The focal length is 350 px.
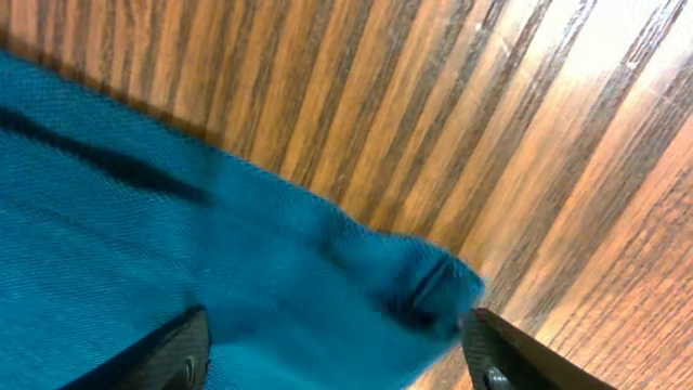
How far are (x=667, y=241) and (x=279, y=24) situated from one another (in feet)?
0.345

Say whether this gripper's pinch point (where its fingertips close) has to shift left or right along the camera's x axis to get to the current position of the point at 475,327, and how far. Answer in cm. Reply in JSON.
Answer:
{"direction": "right", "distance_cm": 3.3}

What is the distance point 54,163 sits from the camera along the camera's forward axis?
0.256ft

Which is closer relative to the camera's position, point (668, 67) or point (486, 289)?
point (668, 67)

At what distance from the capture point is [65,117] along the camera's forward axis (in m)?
0.075

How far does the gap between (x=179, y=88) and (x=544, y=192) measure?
85mm

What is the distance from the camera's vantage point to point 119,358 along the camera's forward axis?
0.063m

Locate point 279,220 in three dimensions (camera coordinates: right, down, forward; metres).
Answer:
(-0.015, 0.006, 0.083)

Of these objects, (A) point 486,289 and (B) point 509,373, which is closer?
(B) point 509,373

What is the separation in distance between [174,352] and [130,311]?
0.030m

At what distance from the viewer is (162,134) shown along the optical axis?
76 millimetres

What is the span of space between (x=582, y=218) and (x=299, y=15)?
8.0 centimetres

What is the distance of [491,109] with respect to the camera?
75 millimetres

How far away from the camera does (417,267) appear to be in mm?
87

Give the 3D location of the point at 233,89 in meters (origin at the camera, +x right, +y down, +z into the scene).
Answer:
(-0.023, -0.022, 0.074)

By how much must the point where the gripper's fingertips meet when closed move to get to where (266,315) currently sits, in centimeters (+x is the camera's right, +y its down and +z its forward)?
(-2.0, -0.2, -0.1)

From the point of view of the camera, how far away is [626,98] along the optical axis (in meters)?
0.074

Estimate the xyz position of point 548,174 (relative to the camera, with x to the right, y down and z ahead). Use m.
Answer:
(0.047, -0.004, 0.080)

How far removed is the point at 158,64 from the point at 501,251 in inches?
3.53

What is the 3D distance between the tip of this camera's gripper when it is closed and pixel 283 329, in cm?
1.6

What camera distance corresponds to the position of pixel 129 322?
0.096 meters

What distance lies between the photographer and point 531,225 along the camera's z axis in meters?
0.085

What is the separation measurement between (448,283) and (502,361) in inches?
0.83
